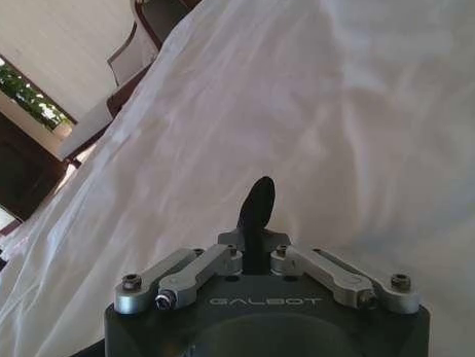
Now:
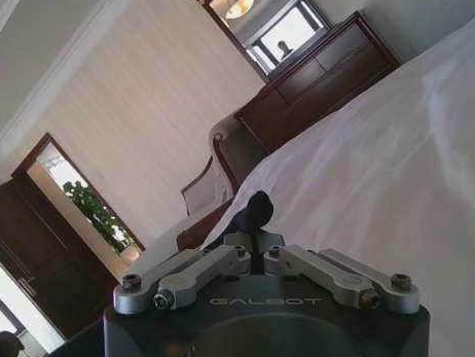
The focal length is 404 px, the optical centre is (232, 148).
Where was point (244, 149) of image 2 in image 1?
[167, 11]
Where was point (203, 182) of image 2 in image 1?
[129, 50]
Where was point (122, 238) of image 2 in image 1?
[52, 115]
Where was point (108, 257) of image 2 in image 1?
[41, 135]
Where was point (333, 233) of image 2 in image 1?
[235, 57]
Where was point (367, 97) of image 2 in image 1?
out of view
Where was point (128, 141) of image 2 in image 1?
[40, 10]
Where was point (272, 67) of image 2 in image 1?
out of view
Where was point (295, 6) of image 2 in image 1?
out of view
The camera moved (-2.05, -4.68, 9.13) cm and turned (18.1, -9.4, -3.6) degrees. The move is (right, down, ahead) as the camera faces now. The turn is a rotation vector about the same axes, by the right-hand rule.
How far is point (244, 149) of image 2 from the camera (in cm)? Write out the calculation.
In image 1: (167, 11)
Lens distortion: small
Corrected for the turn = (167, 11) rotated by (-18.1, 9.4, 3.6) degrees = (240, 143)
Parallax in y = 143 - 149 = -6 px, too small to triangulate
Depth by eye ~ 324.8 cm
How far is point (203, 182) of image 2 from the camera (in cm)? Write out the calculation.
In image 1: (129, 50)
Lens distortion: small
Corrected for the turn = (129, 50) rotated by (-18.1, 9.4, 3.6) degrees = (202, 177)
Parallax in y = 177 - 182 = -5 px, too small to triangulate
Depth by eye ~ 382.9 cm
